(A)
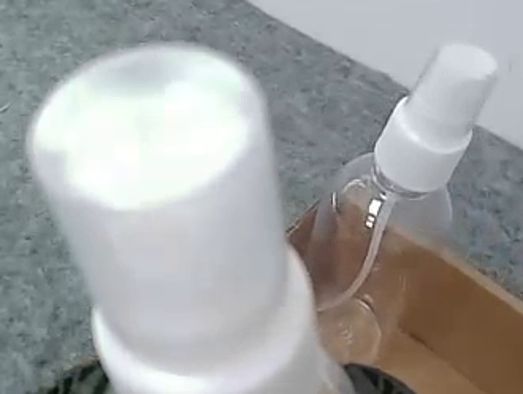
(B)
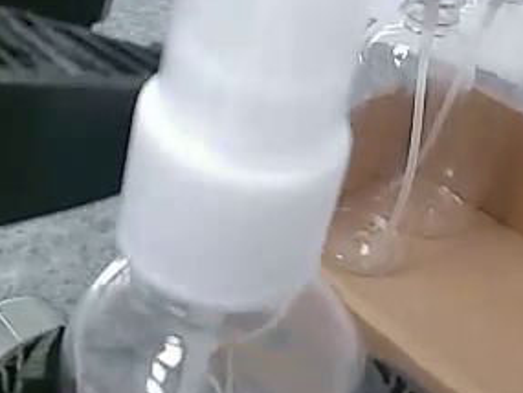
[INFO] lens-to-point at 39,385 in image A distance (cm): 26.7
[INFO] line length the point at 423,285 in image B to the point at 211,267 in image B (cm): 29.6
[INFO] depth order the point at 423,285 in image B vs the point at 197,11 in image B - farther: point at 423,285 in image B
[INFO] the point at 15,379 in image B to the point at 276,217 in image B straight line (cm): 4.9
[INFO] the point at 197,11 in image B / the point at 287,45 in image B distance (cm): 1.0
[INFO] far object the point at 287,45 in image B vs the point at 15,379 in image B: point at 15,379 in image B
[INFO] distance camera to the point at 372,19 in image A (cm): 40.2
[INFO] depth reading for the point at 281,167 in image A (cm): 35.9
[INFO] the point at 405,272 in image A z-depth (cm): 24.8
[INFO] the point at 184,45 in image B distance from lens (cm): 8.5
